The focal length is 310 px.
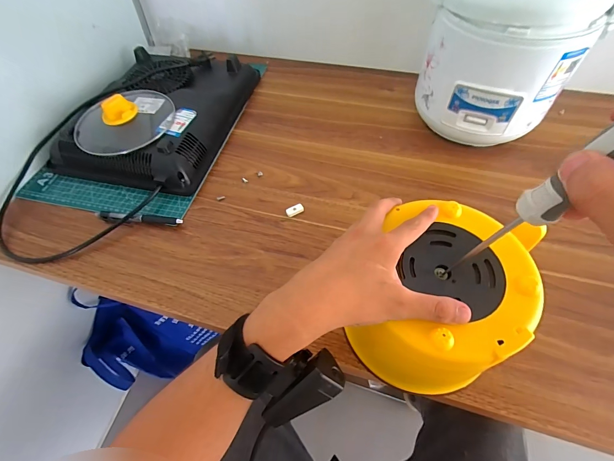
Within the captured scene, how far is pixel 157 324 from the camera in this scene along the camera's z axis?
2.808 feet

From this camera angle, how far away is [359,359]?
0.343 meters

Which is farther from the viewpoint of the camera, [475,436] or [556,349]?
[475,436]

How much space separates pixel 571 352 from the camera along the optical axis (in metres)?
0.335

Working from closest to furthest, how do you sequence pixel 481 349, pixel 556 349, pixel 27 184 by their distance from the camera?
pixel 481 349 < pixel 556 349 < pixel 27 184

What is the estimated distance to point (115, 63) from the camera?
665 millimetres

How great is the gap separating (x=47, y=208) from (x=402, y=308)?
0.566 m

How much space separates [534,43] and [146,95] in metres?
0.594

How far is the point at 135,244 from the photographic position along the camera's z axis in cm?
44.9

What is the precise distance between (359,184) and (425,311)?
0.950 ft

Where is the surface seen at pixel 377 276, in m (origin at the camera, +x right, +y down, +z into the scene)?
(0.053, 0.035, 0.233)

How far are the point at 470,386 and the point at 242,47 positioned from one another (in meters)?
0.768

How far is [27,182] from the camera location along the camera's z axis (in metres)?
0.518

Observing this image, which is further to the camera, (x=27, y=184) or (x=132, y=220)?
(x=27, y=184)

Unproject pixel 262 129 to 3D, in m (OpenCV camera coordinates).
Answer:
(-0.083, -0.190, 0.581)

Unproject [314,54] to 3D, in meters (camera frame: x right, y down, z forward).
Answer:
(0.018, -0.405, 0.714)

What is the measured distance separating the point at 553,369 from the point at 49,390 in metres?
0.927

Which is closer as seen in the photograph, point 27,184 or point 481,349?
point 481,349

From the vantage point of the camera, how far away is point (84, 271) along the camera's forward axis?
1.390 feet

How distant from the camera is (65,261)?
435mm

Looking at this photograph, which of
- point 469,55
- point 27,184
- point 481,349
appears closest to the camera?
point 481,349

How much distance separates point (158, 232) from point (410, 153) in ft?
1.391

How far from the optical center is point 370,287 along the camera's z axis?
0.754 ft
